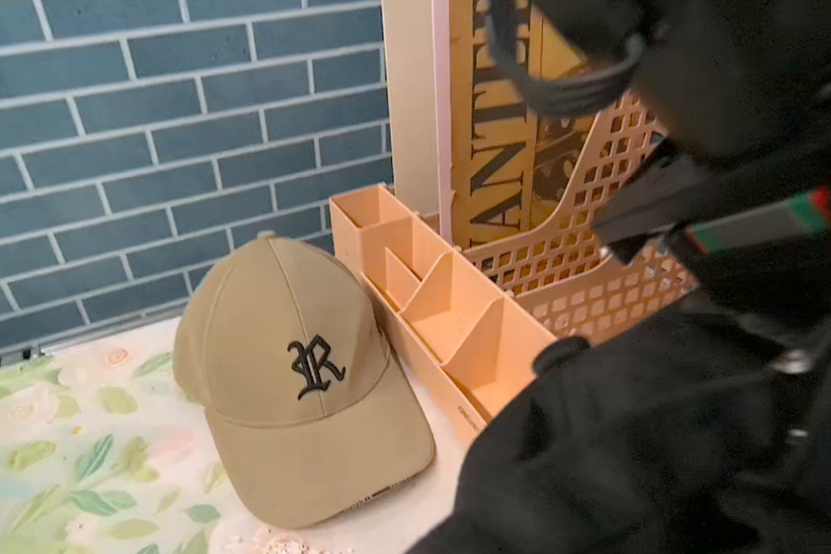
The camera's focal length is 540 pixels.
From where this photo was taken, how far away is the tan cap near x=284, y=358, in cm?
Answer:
42.2 centimeters or so.
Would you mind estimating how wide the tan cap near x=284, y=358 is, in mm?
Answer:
Around 165 millimeters across.
